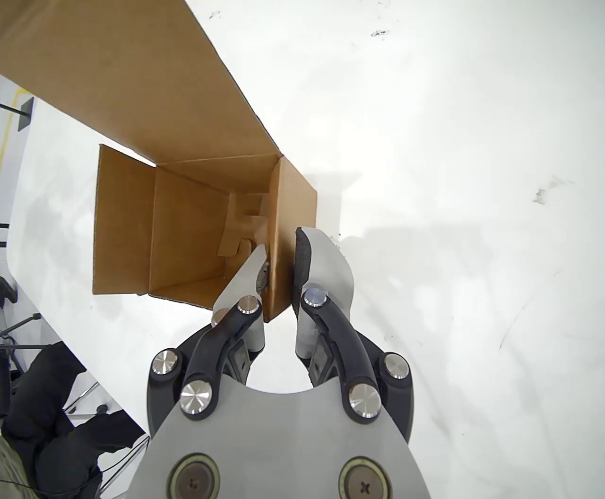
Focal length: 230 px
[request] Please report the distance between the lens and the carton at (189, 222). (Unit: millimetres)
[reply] 176mm
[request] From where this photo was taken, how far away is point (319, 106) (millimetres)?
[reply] 182mm
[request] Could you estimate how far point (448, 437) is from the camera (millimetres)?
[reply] 140mm
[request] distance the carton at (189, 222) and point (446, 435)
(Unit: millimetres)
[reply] 238mm
